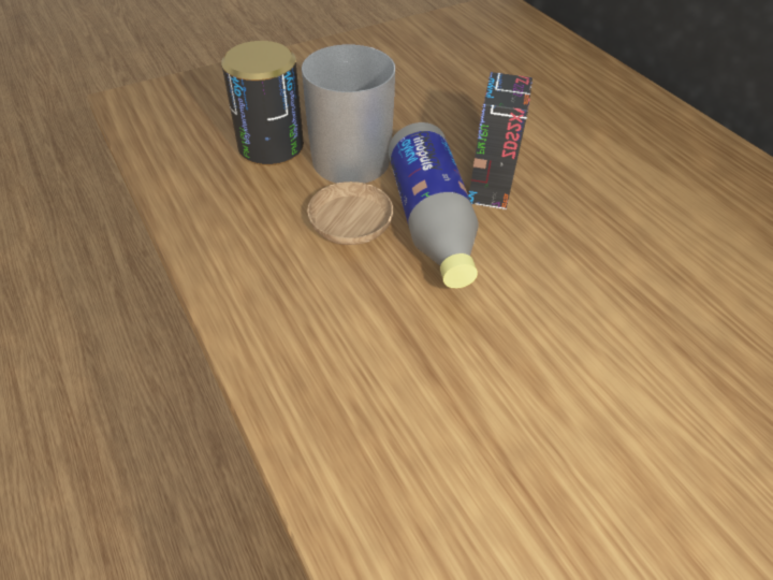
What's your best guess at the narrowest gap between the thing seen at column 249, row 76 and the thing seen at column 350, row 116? 1.1 centimeters
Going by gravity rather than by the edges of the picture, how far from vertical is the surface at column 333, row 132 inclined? 1 deg
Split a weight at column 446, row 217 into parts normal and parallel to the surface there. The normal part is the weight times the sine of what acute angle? 62 deg
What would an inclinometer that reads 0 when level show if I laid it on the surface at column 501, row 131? 90 deg
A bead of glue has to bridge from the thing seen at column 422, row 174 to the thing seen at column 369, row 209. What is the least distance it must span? 1.0 centimeters
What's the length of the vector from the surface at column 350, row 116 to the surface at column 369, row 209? 9.5 centimeters
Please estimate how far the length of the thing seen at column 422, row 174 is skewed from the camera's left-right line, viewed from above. 80 deg
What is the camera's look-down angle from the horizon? 49 deg
